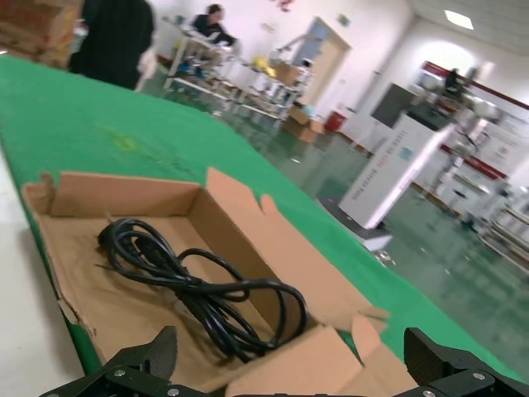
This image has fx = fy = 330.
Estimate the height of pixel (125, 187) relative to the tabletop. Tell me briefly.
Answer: Its height is 47 mm.
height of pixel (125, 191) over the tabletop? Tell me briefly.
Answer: It's 42 mm up.
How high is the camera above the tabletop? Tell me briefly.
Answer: The camera is at 252 mm.
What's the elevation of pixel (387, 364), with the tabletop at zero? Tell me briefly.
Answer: Its height is 58 mm.
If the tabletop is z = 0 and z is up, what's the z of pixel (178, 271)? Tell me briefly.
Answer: It's 35 mm up.
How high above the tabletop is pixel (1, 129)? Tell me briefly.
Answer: Its height is 0 mm.
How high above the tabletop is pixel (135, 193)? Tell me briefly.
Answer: It's 39 mm up.
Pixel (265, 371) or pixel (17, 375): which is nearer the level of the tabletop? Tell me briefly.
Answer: Pixel (17, 375) is lower.
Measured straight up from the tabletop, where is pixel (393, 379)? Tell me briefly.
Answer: Its height is 58 mm.
